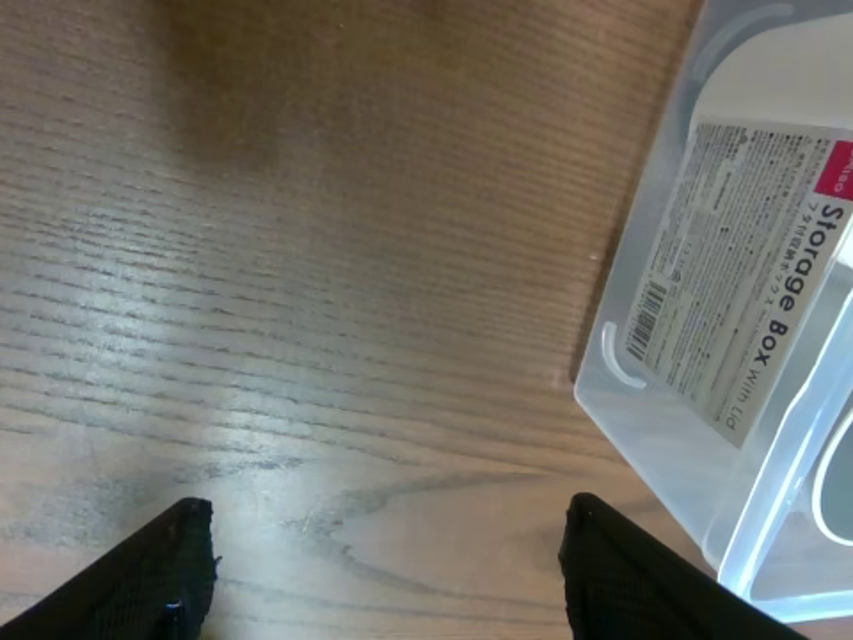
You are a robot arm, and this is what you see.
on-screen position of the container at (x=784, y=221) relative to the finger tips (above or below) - above
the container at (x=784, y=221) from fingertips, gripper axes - 10 cm right, then 3 cm up, then 7 cm forward
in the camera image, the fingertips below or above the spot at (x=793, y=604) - above
